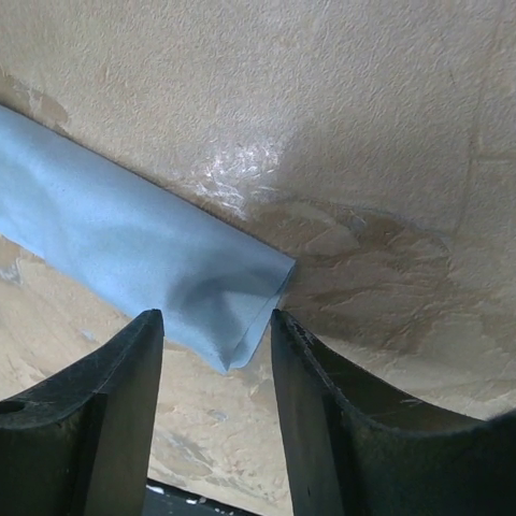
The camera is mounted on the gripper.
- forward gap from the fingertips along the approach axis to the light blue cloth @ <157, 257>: 1 in.
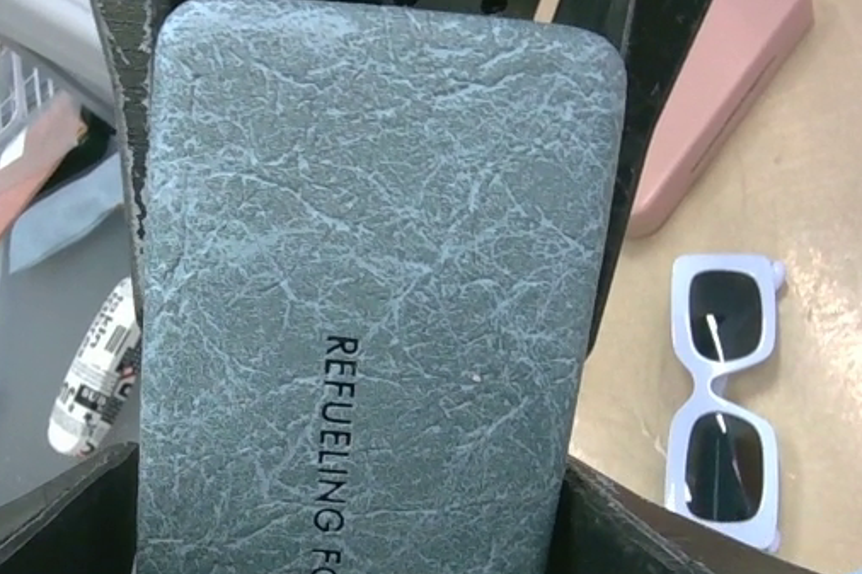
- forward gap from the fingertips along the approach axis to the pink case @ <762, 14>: 13 in.
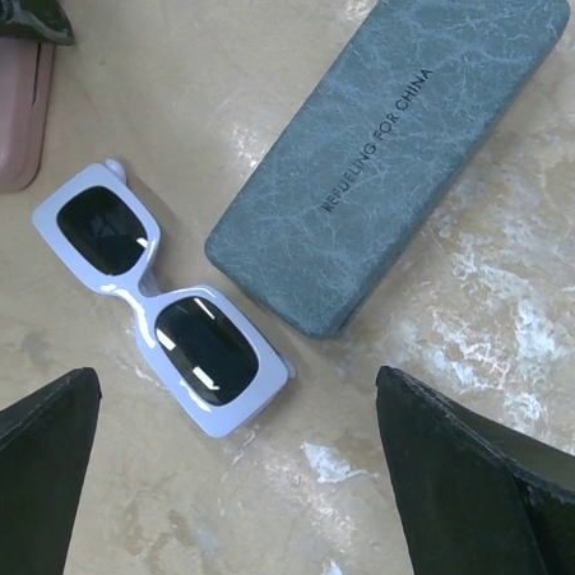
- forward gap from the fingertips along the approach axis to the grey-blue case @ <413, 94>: 5 in.
